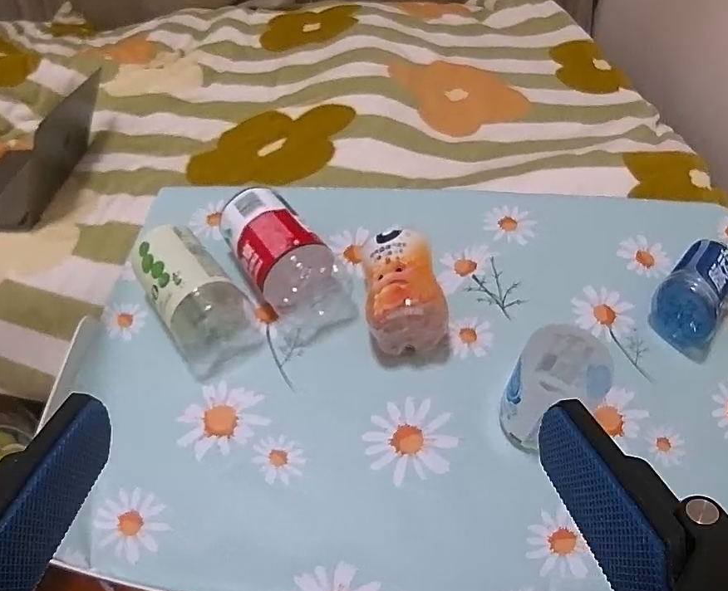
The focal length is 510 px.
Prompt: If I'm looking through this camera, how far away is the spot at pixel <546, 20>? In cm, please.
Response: Maybe 118.6 cm.

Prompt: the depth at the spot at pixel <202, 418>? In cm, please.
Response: Somewhere near 35.1 cm.

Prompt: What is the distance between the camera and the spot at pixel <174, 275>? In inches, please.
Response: Depth: 14.1 in.

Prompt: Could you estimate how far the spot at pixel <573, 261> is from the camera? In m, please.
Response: It's about 0.450 m away.

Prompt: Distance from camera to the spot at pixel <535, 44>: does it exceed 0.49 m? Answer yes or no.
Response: yes

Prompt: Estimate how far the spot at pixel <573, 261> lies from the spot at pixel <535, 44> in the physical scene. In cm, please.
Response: Straight line: 94.4 cm.

